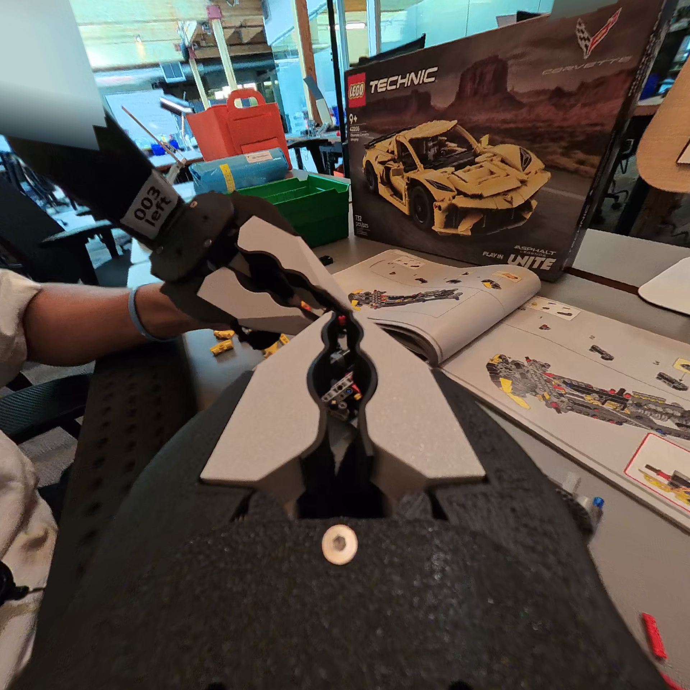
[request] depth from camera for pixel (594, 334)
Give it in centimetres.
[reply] 30.0 centimetres
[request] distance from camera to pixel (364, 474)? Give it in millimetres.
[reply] 219 millimetres
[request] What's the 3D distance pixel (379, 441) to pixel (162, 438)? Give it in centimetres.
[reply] 24.2 centimetres
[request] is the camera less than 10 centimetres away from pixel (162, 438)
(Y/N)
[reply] N
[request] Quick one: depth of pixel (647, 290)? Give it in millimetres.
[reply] 348 millimetres
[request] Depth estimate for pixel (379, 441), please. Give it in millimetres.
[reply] 72 millimetres
